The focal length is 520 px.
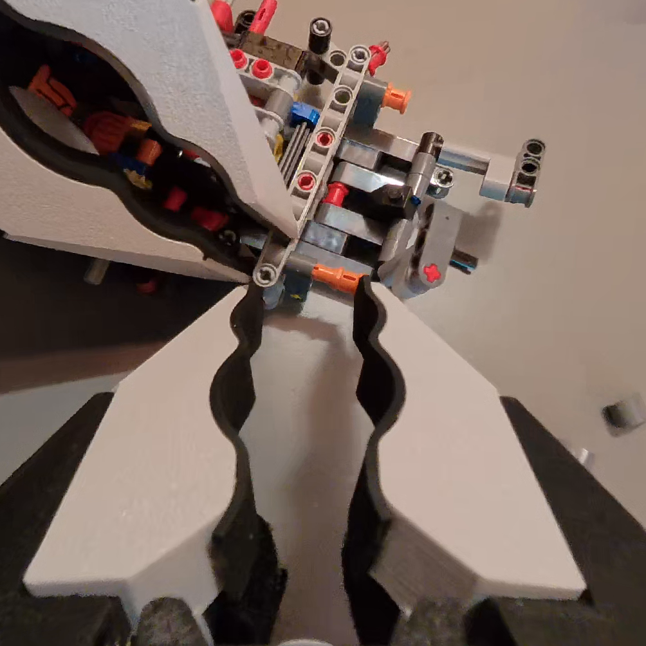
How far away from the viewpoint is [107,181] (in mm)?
116

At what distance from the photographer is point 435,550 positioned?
66mm

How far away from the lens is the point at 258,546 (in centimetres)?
14.9

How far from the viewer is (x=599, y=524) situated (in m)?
0.071

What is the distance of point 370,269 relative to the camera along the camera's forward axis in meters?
0.166

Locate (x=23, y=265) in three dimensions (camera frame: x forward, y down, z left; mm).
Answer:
(165, -18, 97)

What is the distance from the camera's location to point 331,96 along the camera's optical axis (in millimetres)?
161

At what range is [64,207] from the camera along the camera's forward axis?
0.369 ft

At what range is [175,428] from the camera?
8.3cm

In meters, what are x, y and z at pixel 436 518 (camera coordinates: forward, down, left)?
(0.070, 0.027, -0.015)

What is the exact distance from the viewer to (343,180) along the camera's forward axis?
0.548 ft

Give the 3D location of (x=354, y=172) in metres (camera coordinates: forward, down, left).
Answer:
(0.168, -0.048, -0.010)
